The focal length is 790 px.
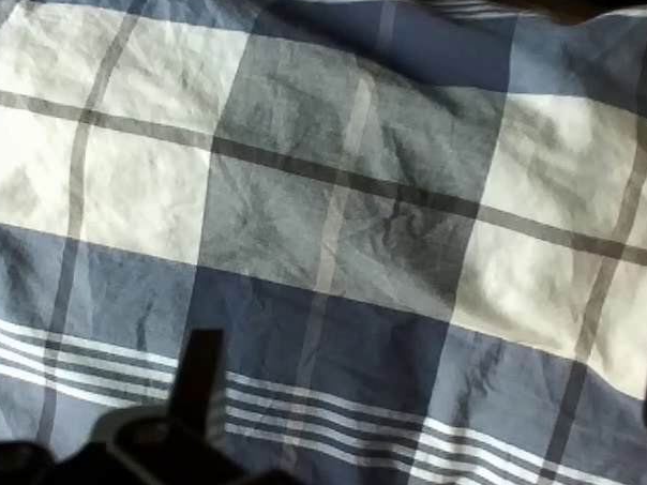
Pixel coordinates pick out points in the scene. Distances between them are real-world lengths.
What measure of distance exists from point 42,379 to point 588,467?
1.099 feet

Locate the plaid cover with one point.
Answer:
(341, 153)

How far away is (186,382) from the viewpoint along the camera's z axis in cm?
13.1

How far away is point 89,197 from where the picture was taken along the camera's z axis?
1.549 ft

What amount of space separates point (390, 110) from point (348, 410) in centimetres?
18.0

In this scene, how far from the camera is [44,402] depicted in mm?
485

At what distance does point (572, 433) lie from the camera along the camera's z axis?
0.462m

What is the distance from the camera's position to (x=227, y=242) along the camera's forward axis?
469 mm

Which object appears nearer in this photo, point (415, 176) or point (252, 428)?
point (415, 176)

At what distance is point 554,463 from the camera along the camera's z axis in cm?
46.4

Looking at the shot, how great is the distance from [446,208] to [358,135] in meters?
0.065

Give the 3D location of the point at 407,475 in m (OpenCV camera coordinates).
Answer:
(0.051, 0.143, 0.479)

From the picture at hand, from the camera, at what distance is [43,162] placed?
1.549 ft

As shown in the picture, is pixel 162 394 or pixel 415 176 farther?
pixel 162 394

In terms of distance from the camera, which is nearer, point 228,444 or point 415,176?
point 415,176

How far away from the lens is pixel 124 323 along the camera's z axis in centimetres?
48.0

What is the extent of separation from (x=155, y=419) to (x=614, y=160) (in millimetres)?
379

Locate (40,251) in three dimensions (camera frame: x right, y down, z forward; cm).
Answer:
(-17.6, 0.5, 47.9)
